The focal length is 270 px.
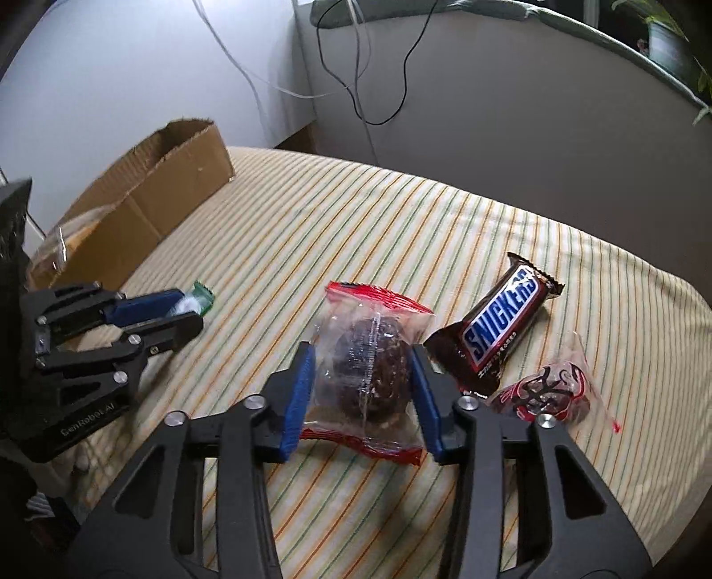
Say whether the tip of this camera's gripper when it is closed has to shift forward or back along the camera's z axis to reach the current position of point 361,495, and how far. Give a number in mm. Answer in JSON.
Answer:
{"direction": "back", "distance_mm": 36}

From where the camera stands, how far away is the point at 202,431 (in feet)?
0.21

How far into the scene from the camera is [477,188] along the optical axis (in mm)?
515

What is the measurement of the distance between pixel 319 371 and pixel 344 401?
1.6cm

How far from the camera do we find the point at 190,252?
0.624 ft

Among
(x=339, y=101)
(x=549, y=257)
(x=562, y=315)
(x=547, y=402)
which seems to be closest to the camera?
(x=547, y=402)

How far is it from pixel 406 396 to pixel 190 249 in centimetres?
19.4

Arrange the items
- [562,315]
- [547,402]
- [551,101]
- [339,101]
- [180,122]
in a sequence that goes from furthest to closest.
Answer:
1. [339,101]
2. [551,101]
3. [180,122]
4. [562,315]
5. [547,402]

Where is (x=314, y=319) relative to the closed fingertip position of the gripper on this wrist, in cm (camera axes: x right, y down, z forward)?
(-2.4, -1.6, 1.7)

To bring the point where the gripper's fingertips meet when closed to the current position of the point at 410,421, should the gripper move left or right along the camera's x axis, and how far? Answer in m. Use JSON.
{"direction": "right", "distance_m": 0.021}

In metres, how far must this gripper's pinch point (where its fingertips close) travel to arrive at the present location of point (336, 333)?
0.03

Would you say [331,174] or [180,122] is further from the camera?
[180,122]

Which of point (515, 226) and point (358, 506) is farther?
point (515, 226)

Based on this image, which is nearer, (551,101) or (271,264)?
(271,264)

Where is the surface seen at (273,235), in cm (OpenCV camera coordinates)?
(-5.9, -3.3, 18.7)

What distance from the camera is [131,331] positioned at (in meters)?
0.11

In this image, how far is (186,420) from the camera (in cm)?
6.3

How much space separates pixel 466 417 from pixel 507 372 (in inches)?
2.46

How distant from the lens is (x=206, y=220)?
0.21 meters

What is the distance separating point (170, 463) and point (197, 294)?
5.16 inches

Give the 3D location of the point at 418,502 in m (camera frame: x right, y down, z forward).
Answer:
(0.026, 0.096, 0.088)

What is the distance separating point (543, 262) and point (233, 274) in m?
0.20

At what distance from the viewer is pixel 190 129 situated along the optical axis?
241 millimetres

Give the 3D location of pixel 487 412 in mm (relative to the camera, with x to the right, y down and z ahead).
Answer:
(39, 40, 70)

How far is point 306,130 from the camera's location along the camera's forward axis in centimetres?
63.0

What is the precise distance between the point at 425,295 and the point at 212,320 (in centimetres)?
12.9

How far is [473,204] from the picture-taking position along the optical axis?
184mm
